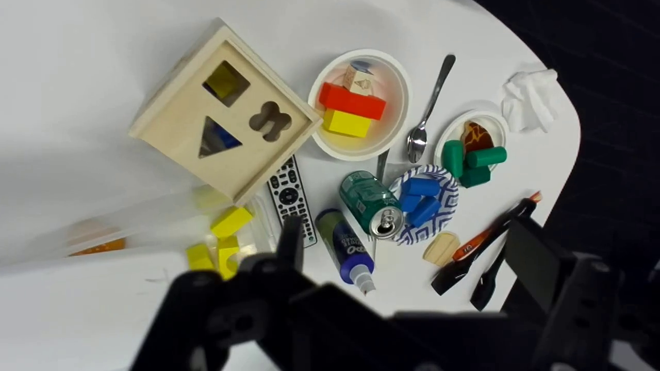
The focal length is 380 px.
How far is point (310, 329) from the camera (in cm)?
9.1
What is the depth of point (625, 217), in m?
2.219
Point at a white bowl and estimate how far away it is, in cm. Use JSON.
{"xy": [396, 98], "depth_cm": 53.6}
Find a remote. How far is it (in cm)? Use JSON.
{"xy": [292, 196], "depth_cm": 57.9}
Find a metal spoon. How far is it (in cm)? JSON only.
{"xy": [417, 140], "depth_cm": 60.4}
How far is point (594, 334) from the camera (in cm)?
8.1
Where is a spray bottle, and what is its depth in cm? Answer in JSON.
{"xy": [343, 248], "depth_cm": 53.5}
